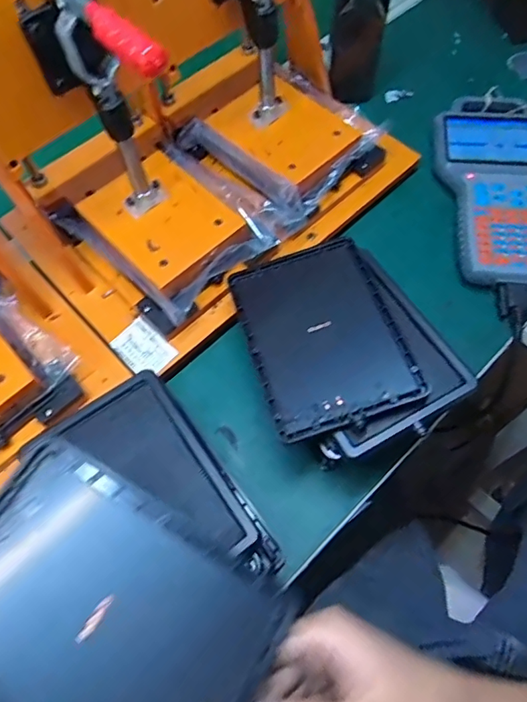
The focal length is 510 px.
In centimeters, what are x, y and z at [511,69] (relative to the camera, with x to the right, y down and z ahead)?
(30.9, -35.0, 60.7)

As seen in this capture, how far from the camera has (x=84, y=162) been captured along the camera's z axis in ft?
1.589

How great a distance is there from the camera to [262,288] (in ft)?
1.424

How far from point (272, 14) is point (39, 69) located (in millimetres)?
195

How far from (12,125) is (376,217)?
341mm

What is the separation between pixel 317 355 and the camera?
1.316 ft

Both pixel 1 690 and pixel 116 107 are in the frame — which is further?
pixel 116 107

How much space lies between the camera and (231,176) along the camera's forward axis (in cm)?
51.9

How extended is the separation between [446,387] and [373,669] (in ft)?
0.638

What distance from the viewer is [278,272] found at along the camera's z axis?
0.441 meters

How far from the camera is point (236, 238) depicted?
465mm

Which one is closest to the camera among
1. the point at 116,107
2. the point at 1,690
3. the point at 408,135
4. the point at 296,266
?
the point at 1,690

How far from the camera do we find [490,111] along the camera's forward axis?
547 millimetres

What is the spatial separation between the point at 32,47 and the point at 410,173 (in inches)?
14.80

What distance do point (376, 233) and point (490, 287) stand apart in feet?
0.405

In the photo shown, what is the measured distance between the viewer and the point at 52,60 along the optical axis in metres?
0.350

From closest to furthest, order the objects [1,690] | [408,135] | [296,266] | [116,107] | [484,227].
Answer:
[1,690] < [116,107] < [296,266] < [484,227] < [408,135]

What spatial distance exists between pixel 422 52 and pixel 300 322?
46.4cm

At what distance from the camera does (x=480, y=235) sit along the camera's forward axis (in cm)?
48.5

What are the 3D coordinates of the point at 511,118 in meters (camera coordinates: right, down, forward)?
(0.276, -0.258, 0.545)

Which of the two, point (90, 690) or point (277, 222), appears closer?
point (90, 690)

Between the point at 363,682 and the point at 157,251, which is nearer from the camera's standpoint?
the point at 363,682

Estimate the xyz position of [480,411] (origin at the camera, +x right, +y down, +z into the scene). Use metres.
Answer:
(0.250, 0.068, 0.583)
